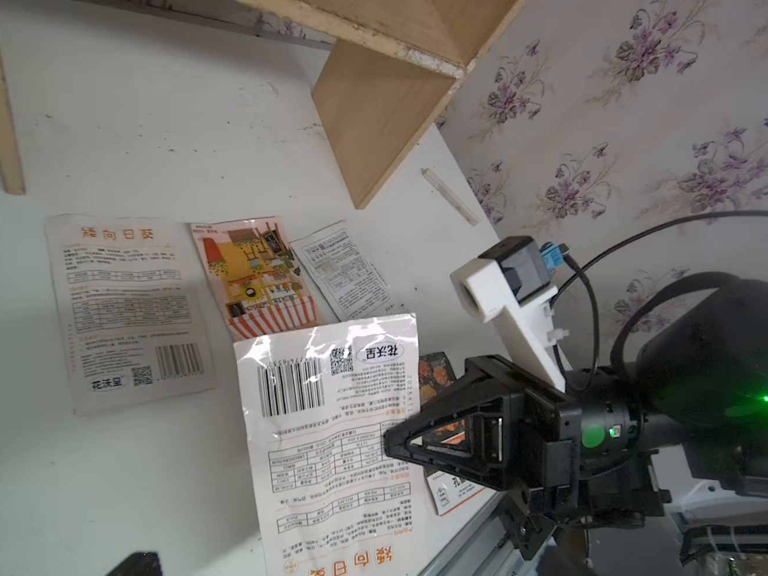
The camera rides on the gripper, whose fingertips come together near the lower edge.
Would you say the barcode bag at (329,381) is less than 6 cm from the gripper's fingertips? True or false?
false
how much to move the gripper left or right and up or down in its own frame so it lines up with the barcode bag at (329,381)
left 1.3 cm and down 3.0 cm
